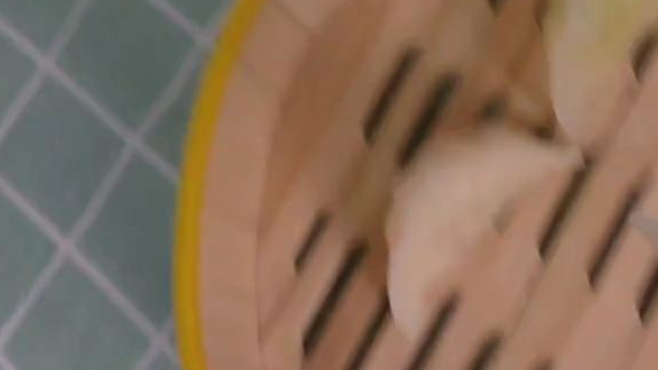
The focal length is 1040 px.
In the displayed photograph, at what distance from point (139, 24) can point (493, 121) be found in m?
0.147

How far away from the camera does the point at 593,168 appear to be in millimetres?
257

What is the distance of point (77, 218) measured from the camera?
1.173ft

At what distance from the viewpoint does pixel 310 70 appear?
0.281 m

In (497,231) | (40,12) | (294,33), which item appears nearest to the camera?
(497,231)

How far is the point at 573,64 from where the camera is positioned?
0.822 ft

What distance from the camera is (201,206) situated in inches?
10.28

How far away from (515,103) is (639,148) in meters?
0.035

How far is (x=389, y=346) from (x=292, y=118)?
0.217 feet

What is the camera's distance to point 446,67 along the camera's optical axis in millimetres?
281

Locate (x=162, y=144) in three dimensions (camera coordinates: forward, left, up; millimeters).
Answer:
(351, 55, 14)

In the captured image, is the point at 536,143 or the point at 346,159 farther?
the point at 346,159

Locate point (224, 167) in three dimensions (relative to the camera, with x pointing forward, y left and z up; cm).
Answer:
(26.7, 2.6, 0.5)

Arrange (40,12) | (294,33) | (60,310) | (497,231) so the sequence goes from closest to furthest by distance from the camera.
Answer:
1. (497,231)
2. (294,33)
3. (60,310)
4. (40,12)

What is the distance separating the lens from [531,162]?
0.839ft

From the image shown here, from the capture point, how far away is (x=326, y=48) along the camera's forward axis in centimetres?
28.2

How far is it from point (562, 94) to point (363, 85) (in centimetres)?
5.7

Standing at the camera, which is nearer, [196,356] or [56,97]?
[196,356]

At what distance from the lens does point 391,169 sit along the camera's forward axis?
0.912 feet

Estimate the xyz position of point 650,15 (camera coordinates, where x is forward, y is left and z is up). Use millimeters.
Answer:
(252, -79, 42)

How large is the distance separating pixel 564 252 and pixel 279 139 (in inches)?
3.18

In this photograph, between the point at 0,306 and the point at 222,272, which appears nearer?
the point at 222,272

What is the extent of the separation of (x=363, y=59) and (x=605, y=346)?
3.92 inches
